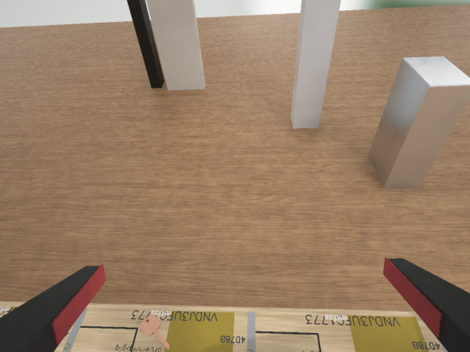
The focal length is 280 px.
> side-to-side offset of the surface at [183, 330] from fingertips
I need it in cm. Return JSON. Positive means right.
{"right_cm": -7.7}
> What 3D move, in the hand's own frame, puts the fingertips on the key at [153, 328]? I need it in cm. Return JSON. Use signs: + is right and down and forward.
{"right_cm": -11.9, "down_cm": 24.1, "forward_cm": 23.2}
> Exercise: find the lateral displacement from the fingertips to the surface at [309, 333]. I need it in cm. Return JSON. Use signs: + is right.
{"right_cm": 9.5}
